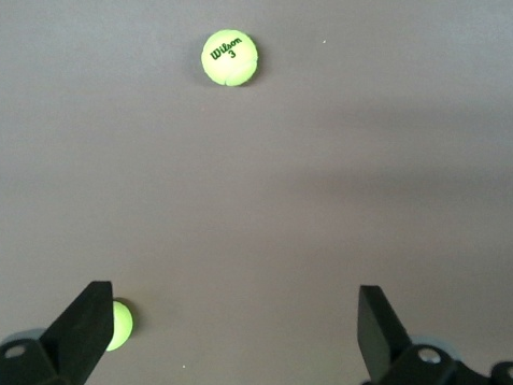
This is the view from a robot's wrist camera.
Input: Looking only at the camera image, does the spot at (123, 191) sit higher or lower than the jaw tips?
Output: In the camera image, the spot at (123, 191) appears higher than the jaw tips.
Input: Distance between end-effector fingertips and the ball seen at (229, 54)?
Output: Distance is 371 millimeters.
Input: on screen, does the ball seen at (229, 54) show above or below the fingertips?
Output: In the 2D image, the ball seen at (229, 54) is above the fingertips.
